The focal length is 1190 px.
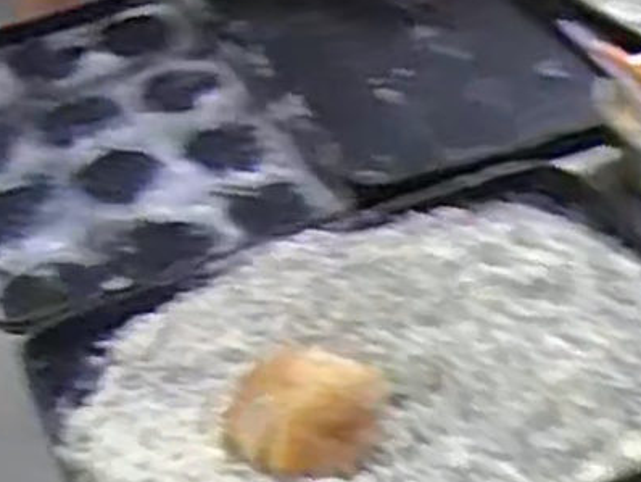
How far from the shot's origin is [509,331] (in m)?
1.044

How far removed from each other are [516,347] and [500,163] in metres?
0.261

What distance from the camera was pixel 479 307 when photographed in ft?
3.478

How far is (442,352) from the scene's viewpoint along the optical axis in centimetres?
104.6

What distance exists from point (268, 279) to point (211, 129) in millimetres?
286

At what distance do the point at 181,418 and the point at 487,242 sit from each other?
1.115 feet

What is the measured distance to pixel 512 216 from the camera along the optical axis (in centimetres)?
117.9

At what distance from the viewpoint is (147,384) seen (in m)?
1.037

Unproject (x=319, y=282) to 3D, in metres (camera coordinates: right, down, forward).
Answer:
(-0.001, 0.039, 1.103)

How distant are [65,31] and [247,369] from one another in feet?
2.179

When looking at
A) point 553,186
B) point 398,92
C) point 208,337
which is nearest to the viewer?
point 208,337

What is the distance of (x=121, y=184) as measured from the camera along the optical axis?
126.2cm

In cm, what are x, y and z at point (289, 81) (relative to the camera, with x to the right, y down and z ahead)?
(-3.7, -18.5, 139.6)

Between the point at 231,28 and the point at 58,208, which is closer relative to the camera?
the point at 58,208

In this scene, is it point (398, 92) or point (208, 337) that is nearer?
point (208, 337)

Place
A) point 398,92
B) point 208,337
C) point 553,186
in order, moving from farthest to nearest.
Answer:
point 398,92 → point 553,186 → point 208,337

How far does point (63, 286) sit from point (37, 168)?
7.78 inches

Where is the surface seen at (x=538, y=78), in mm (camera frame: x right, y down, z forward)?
(245, -183, 1366)

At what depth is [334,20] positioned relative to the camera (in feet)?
4.980

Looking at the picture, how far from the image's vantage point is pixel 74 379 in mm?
1050

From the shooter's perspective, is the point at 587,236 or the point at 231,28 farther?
the point at 231,28

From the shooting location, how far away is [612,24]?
4.658 ft

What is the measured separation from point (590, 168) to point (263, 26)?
45.9 cm
